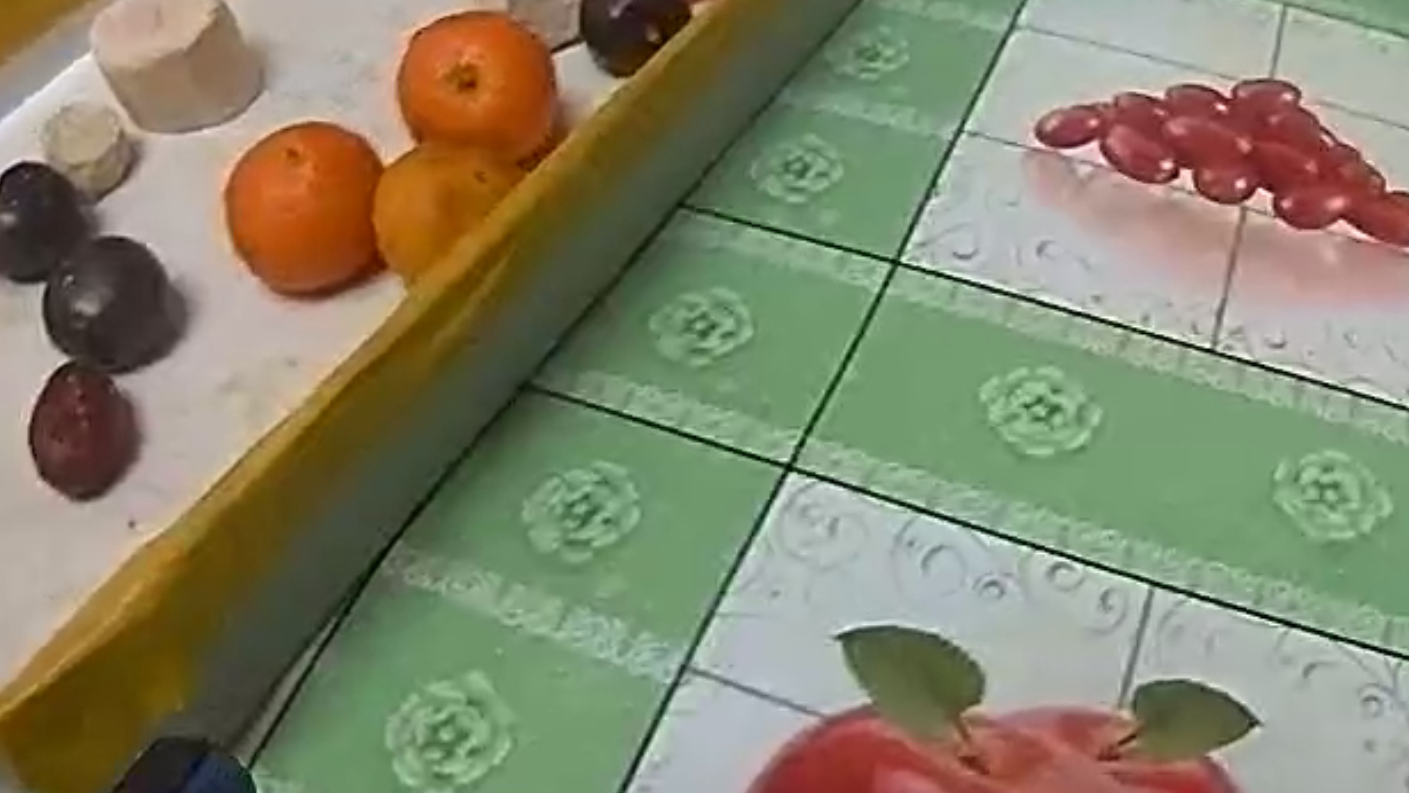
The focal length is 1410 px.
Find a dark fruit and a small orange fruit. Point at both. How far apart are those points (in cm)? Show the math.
Dark fruit: pixel (111, 308), depth ≈ 25.4 cm
Small orange fruit: pixel (429, 193), depth ≈ 26.3 cm
Difference across the image ≈ 6.9 cm
Depth difference = 26.3 - 25.4 = 0.9 cm
Distance = √(difference across the image² + depth difference²) = √(6.9² + 0.9²) = 7.0 cm
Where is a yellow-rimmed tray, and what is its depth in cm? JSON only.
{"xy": [276, 535], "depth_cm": 19.4}
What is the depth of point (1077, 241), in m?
0.296
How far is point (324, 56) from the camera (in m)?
0.340
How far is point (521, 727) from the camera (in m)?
0.213
